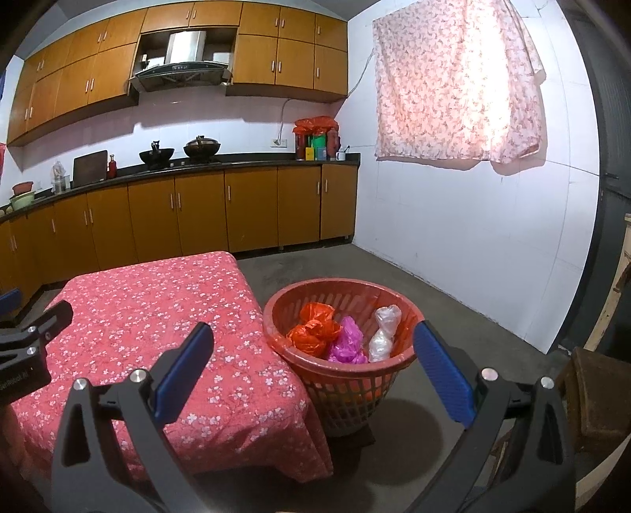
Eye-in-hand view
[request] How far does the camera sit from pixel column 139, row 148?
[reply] 64.0 in
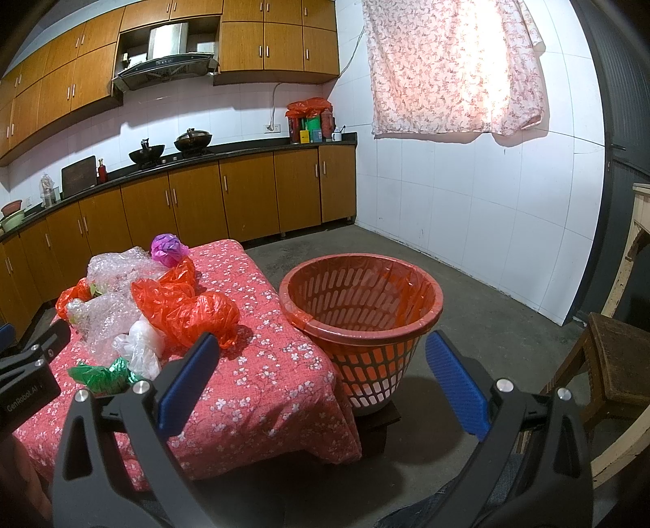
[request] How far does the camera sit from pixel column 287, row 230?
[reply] 80.0 in
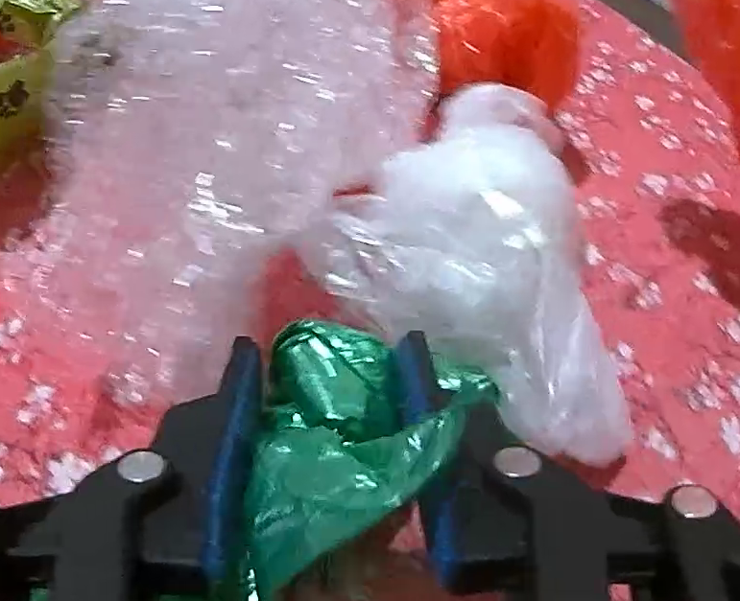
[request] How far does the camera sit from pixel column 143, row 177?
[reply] 4.2 in
